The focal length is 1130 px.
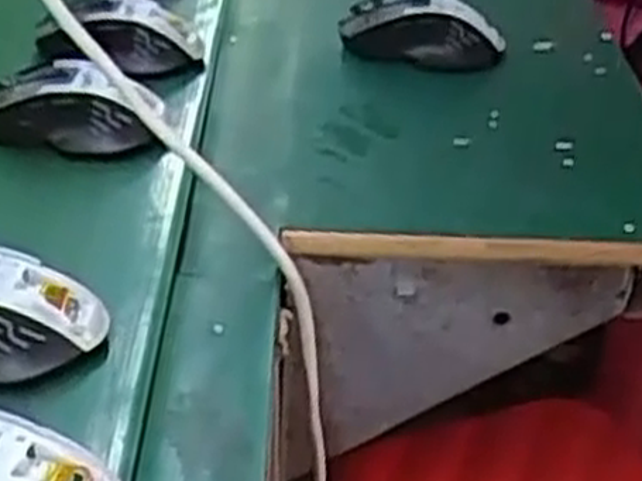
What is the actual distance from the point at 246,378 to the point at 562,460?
467 mm

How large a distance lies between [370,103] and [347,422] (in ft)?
0.69

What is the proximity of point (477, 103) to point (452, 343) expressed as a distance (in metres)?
0.18

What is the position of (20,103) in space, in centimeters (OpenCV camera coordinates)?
(-17.8, -8.1, 69.1)

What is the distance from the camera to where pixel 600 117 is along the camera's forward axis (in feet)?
2.48

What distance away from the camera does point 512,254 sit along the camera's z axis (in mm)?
632

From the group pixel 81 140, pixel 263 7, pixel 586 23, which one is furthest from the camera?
pixel 586 23

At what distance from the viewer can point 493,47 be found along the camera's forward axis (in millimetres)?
826

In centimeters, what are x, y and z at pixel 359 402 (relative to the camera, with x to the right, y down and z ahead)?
(2.4, 10.0, 69.4)

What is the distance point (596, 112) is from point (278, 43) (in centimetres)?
23.5

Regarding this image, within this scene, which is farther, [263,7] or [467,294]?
[263,7]

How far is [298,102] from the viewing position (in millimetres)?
763

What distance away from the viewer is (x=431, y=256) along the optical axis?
63.2 cm

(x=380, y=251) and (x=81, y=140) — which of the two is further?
(x=81, y=140)

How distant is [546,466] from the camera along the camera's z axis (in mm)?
899

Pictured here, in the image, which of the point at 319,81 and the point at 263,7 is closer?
the point at 319,81

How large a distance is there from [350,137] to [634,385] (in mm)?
694

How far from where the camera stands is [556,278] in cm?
65.3

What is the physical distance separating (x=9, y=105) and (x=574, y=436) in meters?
0.52

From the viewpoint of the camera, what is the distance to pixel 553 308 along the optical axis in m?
0.66

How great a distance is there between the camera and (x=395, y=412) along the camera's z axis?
0.70 metres

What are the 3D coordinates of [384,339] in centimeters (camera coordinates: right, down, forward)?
(3.8, 5.9, 66.9)

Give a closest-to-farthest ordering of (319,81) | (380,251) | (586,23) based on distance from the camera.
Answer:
(380,251) < (319,81) < (586,23)
